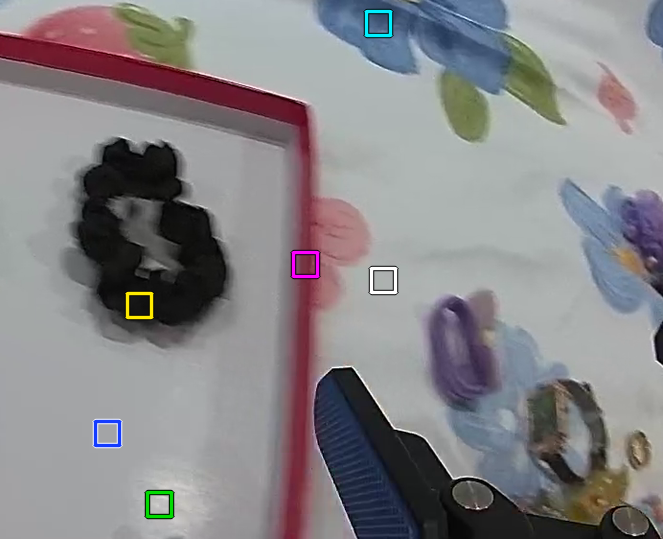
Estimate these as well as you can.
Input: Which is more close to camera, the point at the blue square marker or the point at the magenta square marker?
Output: the point at the blue square marker
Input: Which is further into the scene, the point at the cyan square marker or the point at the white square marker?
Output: the point at the cyan square marker
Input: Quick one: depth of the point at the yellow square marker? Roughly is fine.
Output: 0.21 metres
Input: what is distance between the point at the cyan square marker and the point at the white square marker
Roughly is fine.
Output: 0.21 metres
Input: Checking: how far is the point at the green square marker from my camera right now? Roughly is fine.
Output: 0.19 metres
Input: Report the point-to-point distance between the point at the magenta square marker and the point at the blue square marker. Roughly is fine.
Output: 0.10 metres
